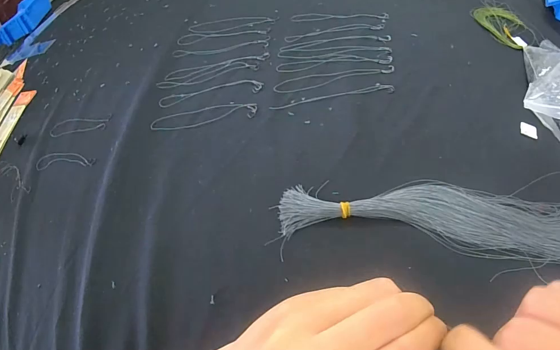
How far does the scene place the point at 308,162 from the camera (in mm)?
321

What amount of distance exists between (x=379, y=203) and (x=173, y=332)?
0.677ft

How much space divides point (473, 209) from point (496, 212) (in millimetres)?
23

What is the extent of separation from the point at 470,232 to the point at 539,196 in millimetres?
91

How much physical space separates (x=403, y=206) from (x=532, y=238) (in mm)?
124

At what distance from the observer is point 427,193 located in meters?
0.28

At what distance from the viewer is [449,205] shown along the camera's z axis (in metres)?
0.27

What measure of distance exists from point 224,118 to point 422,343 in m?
0.30

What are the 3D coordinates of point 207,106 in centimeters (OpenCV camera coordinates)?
(-8.2, -7.5, 37.4)

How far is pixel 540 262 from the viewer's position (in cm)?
23.3

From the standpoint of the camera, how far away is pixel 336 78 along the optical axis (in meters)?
0.37

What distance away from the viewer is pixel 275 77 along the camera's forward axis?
383 millimetres

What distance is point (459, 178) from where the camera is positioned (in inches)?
11.34

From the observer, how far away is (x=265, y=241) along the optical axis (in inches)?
11.27

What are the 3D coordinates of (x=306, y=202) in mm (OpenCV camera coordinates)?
(22, 23, 291)

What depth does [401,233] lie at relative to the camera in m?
0.27

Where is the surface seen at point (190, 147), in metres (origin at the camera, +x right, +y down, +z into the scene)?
(-0.094, -0.030, 0.350)
